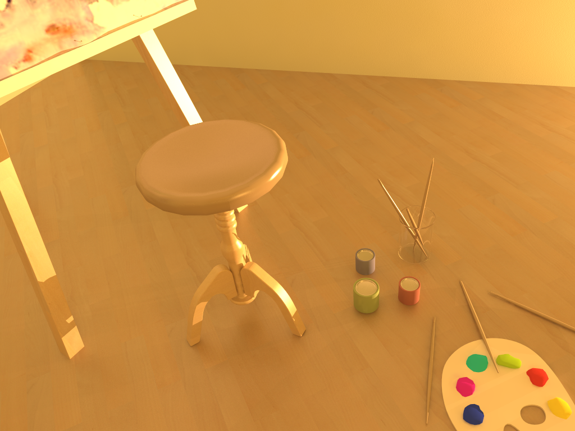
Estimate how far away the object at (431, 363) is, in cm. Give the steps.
Opposite edges: (433, 317), (427, 423)
Real span ≈ 27.1 cm
Span in the image = √((433 − 427)² + (423 − 317)²) = 106 px
Focal length ≈ 500 px
Distance from the camera = focal length × real span ÷ span in the image = 500 × 27.1 ÷ 106 = 127.8 cm
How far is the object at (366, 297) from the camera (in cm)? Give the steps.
Opposite edges: (366, 277), (366, 313)
Real span ≈ 10.1 cm
Span in the image = 313 − 277 = 36 px
Distance from the camera = focal length × real span ÷ span in the image = 500 × 10.1 ÷ 36 = 140.3 cm
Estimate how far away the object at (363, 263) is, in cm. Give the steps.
Opposite edges: (365, 248), (365, 274)
Real span ≈ 8.3 cm
Span in the image = 274 − 248 = 26 px
Distance from the camera = focal length × real span ÷ span in the image = 500 × 8.3 ÷ 26 = 159.6 cm
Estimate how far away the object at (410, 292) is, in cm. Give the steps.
Opposite edges: (409, 276), (409, 305)
Real span ≈ 8.2 cm
Span in the image = 305 − 276 = 29 px
Distance from the camera = focal length × real span ÷ span in the image = 500 × 8.2 ÷ 29 = 141.4 cm
